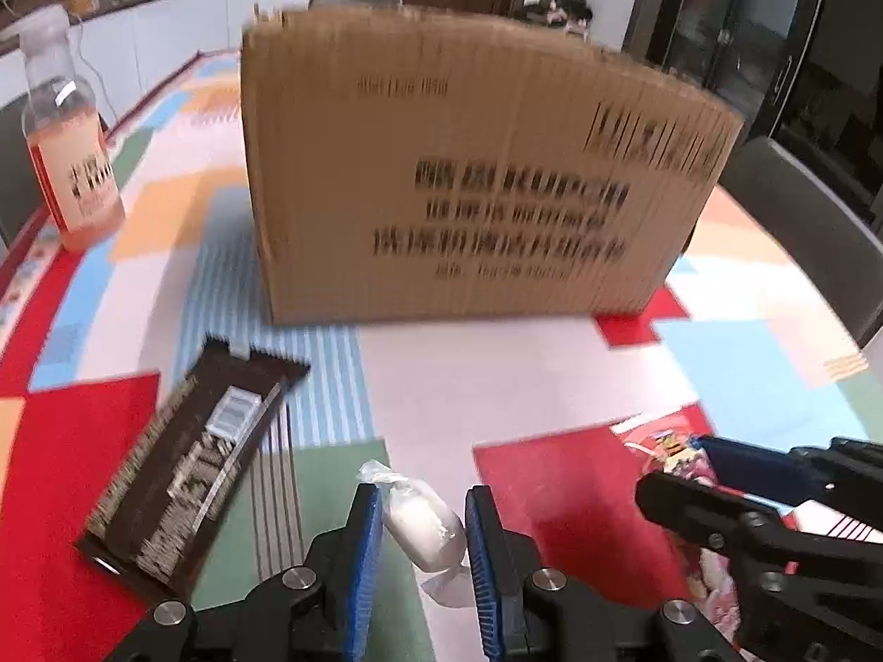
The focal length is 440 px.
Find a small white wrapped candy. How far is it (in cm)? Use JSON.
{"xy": [425, 526], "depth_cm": 11.7}
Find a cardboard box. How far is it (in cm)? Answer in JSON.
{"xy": [471, 185], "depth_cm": 16.5}
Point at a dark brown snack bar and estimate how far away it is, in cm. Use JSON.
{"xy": [196, 467], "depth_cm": 15.5}
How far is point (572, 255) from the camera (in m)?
0.206
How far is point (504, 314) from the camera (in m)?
0.237
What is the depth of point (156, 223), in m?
0.276
